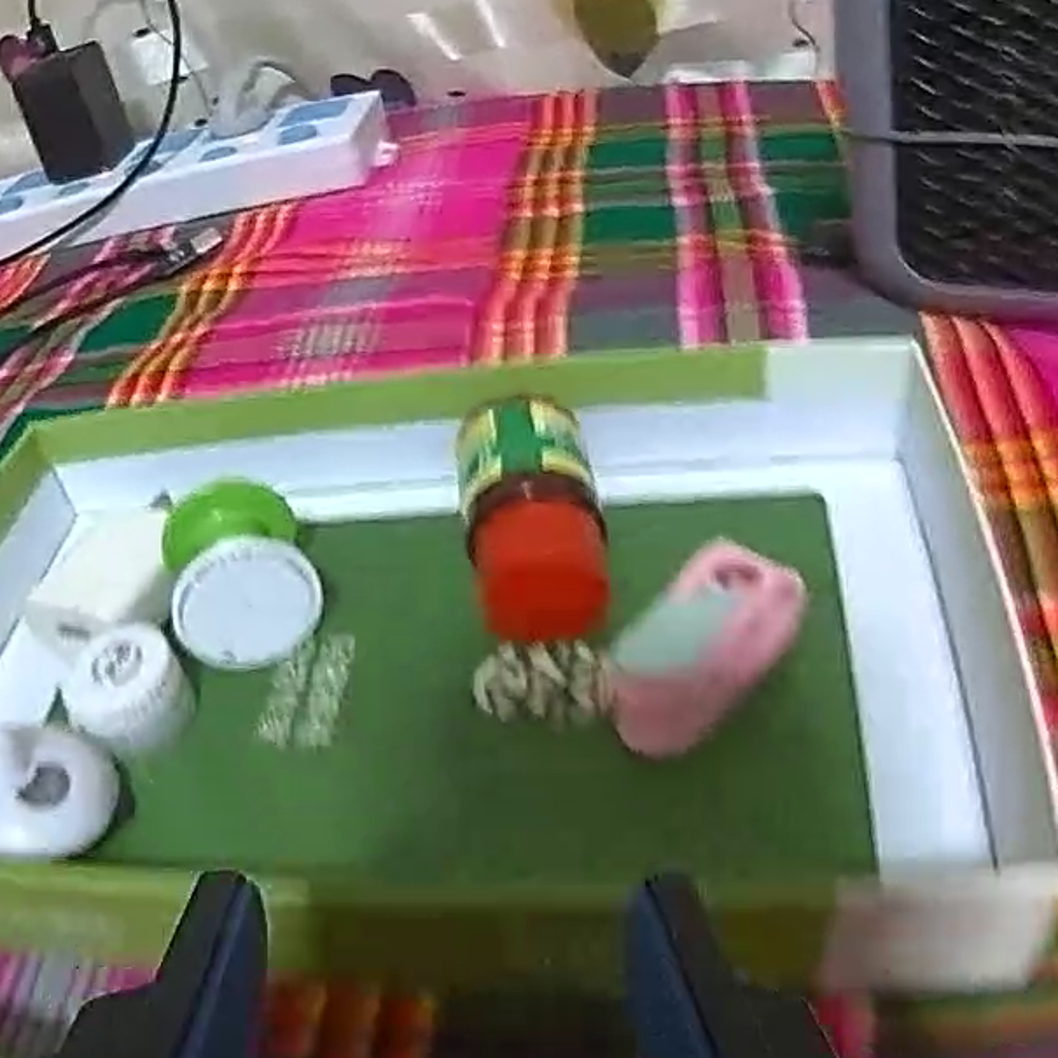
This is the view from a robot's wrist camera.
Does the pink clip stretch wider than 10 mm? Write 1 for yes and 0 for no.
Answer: 1
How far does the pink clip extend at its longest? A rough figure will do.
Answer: approx. 47 mm
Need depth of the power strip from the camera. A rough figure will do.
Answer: approx. 448 mm
